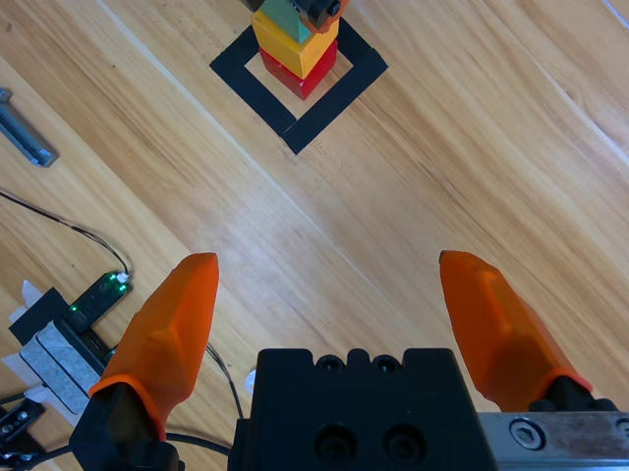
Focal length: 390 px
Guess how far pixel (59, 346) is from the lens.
12.3 inches
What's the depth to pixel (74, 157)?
12.6 inches
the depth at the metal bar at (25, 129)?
12.3 inches
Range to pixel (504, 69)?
12.0 inches
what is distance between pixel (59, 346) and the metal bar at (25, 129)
7.1 inches
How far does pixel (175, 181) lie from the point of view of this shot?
12.5 inches
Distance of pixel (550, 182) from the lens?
12.2 inches
